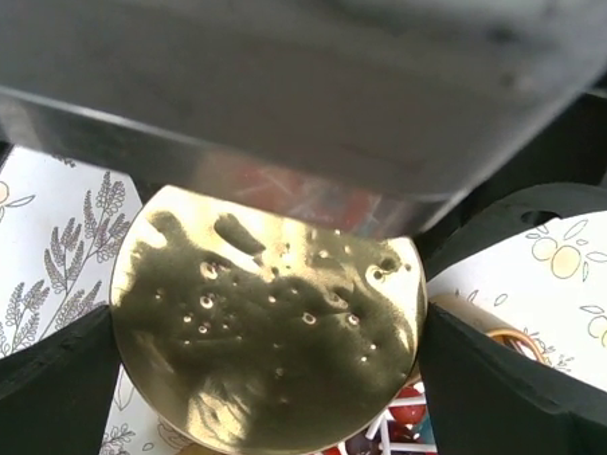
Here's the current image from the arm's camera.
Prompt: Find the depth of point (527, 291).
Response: about 20.3 centimetres

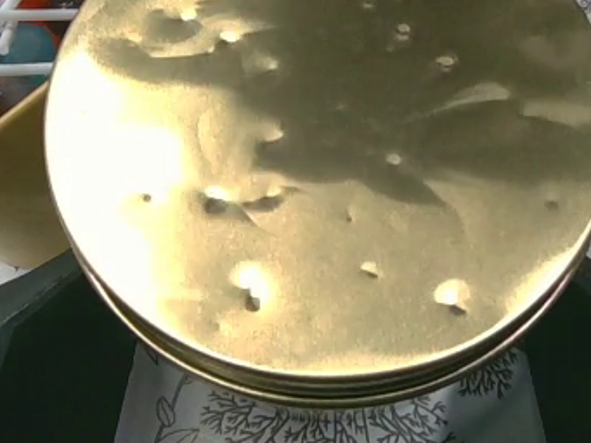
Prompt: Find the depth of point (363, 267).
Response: about 8.6 centimetres

